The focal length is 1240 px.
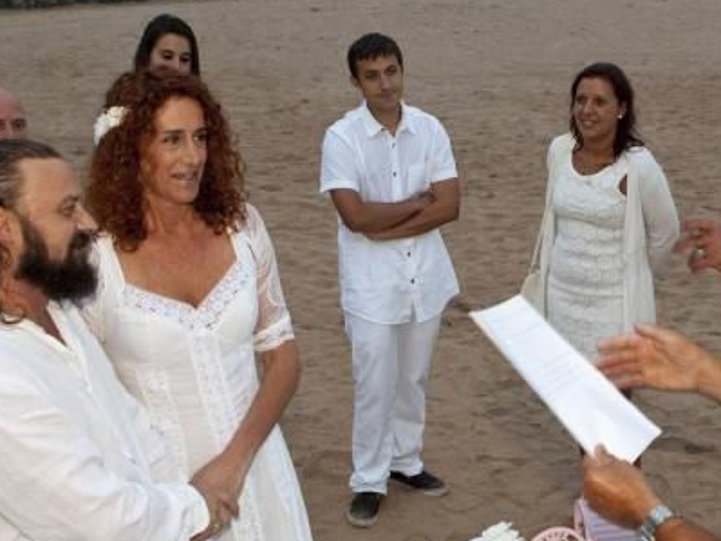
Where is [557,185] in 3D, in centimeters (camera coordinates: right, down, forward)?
(83, -36, 516)

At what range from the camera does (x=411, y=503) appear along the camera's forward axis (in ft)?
20.1

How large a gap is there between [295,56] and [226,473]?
17.6 m

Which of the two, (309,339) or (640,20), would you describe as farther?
(640,20)

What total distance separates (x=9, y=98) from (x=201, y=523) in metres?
2.29

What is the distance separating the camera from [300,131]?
51.6 ft

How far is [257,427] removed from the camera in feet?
11.4

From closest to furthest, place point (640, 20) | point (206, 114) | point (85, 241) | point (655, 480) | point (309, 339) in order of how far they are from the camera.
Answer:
1. point (85, 241)
2. point (206, 114)
3. point (655, 480)
4. point (309, 339)
5. point (640, 20)

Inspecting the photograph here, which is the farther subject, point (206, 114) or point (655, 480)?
point (655, 480)

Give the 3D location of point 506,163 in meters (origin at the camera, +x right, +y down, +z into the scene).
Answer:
(1.67, -1.22, 14.00)

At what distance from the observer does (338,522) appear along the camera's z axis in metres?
6.00

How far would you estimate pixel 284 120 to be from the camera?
1626 centimetres

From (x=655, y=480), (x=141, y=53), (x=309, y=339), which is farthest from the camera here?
(x=309, y=339)

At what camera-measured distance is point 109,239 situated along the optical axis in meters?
3.50

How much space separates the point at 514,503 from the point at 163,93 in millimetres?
3312

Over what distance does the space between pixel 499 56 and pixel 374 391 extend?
16.4 metres

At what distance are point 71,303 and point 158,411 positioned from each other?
71cm

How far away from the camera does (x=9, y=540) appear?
2609mm

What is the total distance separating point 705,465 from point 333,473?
6.46ft

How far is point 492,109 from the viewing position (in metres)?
16.8

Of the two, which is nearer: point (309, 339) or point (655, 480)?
point (655, 480)

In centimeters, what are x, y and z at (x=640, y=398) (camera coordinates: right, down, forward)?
(162, 75, 705)

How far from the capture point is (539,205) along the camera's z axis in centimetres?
1226
